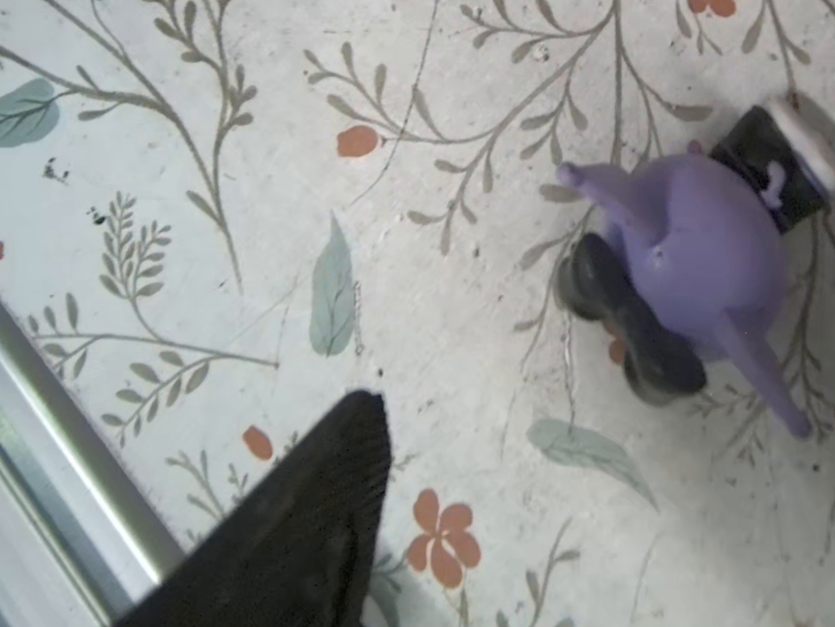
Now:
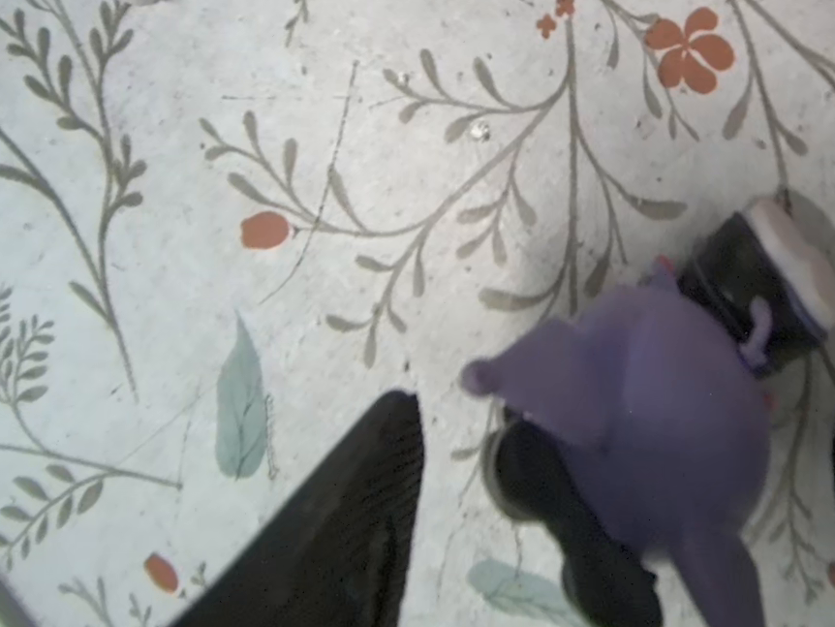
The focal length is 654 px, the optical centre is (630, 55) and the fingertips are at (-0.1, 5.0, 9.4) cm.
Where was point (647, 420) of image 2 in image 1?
[690, 230]
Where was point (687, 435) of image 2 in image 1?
[722, 242]
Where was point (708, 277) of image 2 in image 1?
[734, 151]
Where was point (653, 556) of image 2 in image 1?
[699, 337]
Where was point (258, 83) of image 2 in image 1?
[354, 19]
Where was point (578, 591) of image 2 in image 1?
[639, 362]
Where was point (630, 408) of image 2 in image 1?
[675, 222]
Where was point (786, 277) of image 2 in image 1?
[796, 148]
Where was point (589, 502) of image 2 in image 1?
[645, 298]
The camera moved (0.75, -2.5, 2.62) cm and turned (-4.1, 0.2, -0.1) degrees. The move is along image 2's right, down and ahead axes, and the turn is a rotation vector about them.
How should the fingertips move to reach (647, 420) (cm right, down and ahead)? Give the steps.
Match in image 1: (690, 230)
Lens distortion: small
Corrected for the turn = (690, 230) rotated by (4.1, -0.2, 0.1) degrees = (686, 181)
Parallax in y = 181 - 420 = -239 px
Pixels from centre = 181 - 55 = 126 px
Depth = (focal length · move down - pixels from centre · move ahead) / parallax = (654 · (-2.5) - 126 · 2.62) / (-239) = (-1635 - 330.12) / (-239) = -1965.12 / (-239) = 8.2 cm
Right of the camera ≈ 0.2 cm
Down from the camera ≈ 4.3 cm
Offset = (right, down, depth) - fingertips = (0.2, 4.3, 8.2) - (-0.1, 5.0, 9.4) = (0.3, -0.7, -1.2) cm
Between the fingers? maybe
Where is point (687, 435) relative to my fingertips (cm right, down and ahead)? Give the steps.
Match in image 1: (722, 242)
Lens distortion: small
Corrected for the turn = (722, 242) rotated by (4.1, -0.2, 0.1) degrees = (718, 192)
Parallax in y = 192 - 435 = -243 px
Pixels from centre = 192 - 55 = 137 px
Depth = (focal length · move down - pixels from centre · move ahead) / parallax = (654 · (-2.5) - 137 · 2.62) / (-243) = (-1635 - 358.94) / (-243) = -1993.94 / (-243) = 8.2 cm
Right of the camera ≈ 0.7 cm
Down from the camera ≈ 4.5 cm
Offset = (right, down, depth) - fingertips = (0.7, 4.5, 8.2) - (-0.1, 5.0, 9.4) = (0.8, -0.5, -1.2) cm
Between the fingers? maybe
